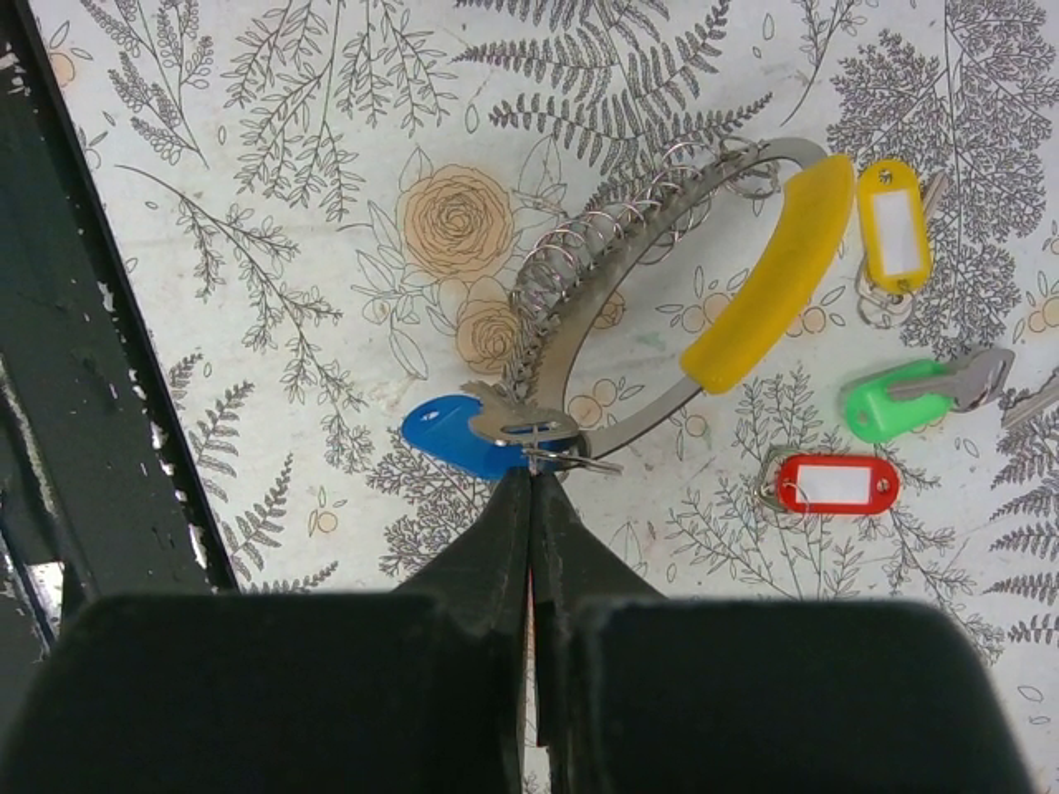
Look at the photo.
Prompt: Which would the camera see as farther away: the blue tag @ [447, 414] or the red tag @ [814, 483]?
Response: red tag

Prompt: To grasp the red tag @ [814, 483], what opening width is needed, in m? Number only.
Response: 0.022

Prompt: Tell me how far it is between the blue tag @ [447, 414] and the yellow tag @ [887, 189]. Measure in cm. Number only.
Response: 18.0

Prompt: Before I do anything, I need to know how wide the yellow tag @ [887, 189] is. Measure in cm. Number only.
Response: 2.2

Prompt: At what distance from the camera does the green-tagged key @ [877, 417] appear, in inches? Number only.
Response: 9.1

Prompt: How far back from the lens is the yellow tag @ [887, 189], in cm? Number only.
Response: 23.0

